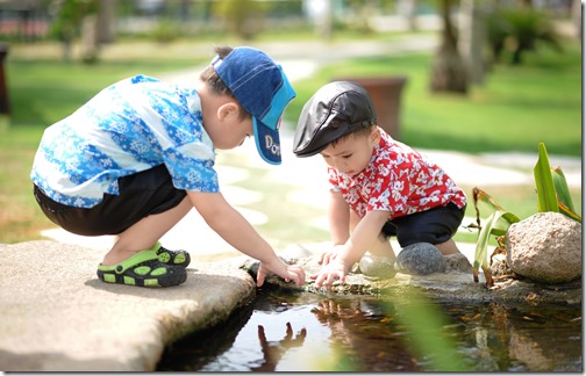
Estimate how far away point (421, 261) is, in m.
3.467
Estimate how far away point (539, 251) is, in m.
3.318
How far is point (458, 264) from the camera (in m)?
3.582
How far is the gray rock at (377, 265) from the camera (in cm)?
351.8
